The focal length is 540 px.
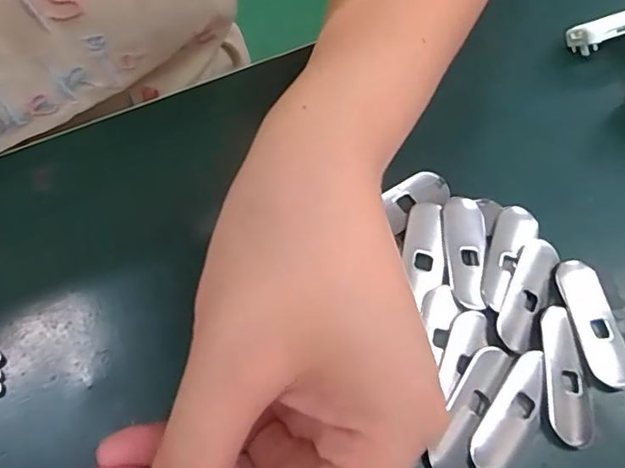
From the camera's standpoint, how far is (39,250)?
23.6 cm

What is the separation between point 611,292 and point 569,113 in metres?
0.102

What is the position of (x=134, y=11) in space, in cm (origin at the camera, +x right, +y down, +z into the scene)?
(-7.5, -9.4, 21.7)

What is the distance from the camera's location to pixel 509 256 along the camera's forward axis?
237 millimetres

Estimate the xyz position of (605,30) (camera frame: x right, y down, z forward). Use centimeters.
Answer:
(14.6, -10.3, 26.7)

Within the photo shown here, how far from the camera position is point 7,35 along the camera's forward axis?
0.203 m

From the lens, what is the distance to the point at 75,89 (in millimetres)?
242

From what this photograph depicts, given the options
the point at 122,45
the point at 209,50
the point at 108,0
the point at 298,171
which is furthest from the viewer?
the point at 209,50

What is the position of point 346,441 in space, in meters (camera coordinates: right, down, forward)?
(0.007, 0.046, 0.129)

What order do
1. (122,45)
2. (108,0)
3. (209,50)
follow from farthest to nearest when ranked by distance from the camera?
(209,50) → (122,45) → (108,0)

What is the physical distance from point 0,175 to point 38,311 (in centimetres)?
6.6

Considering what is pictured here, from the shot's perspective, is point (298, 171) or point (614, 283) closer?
point (298, 171)

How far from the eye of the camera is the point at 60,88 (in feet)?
0.778

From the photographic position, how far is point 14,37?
20.6 cm

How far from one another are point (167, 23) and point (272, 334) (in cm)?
16.6

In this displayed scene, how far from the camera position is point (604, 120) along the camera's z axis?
279 millimetres

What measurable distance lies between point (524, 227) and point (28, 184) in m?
0.223

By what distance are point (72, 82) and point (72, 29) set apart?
3.0 centimetres

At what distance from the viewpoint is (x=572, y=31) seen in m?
0.281

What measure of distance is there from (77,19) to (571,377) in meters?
0.241

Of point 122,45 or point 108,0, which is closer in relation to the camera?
point 108,0

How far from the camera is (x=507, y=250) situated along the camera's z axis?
0.780ft
